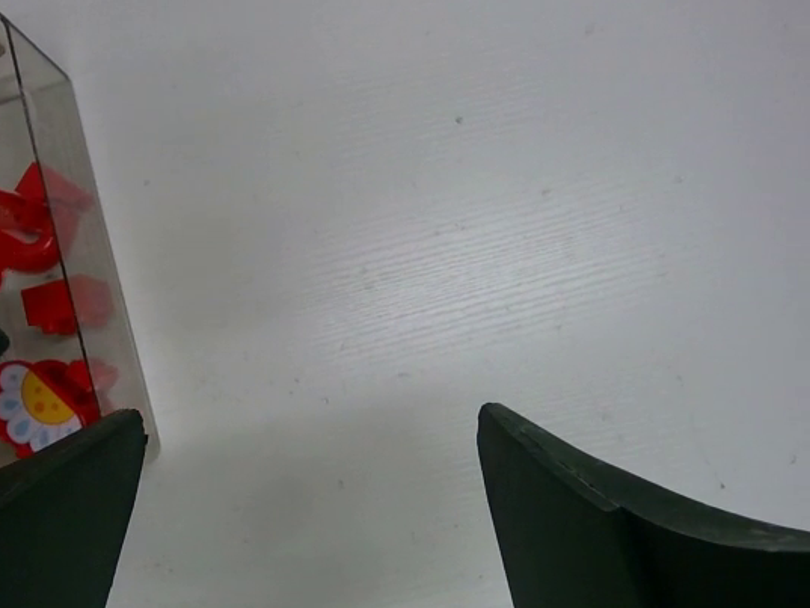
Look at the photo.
the red lego located at (x=47, y=304) offset left or right of the fingertips: left by 14 centimetres
the red lego located at (x=47, y=304) forward distance from tips along the gripper's pointing direction: 14 centimetres
